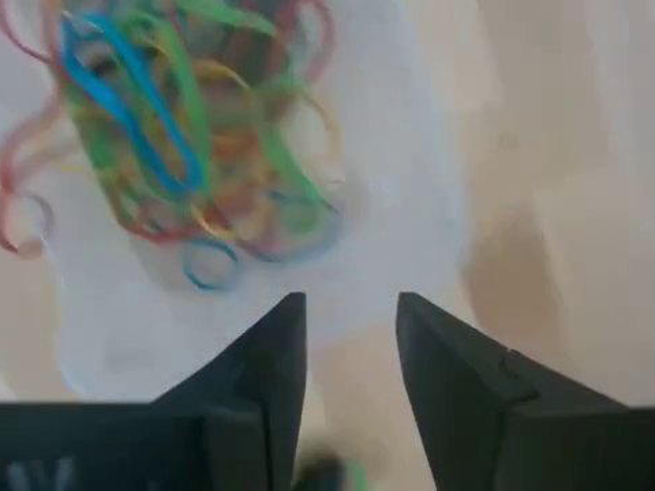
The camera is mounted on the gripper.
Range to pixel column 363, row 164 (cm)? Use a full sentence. The range from the camera to pixel column 363, row 164 is 21.7 centimetres.
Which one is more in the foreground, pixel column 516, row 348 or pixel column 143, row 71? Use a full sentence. Comparing pixel column 516, row 348 with pixel column 143, row 71, the nearer to the camera is pixel column 143, row 71.
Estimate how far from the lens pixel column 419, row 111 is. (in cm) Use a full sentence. The distance from the camera to pixel column 419, row 111 is 21.7 centimetres.
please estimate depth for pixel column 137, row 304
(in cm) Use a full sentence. The range from the camera to pixel column 137, row 304 is 21.1 centimetres.
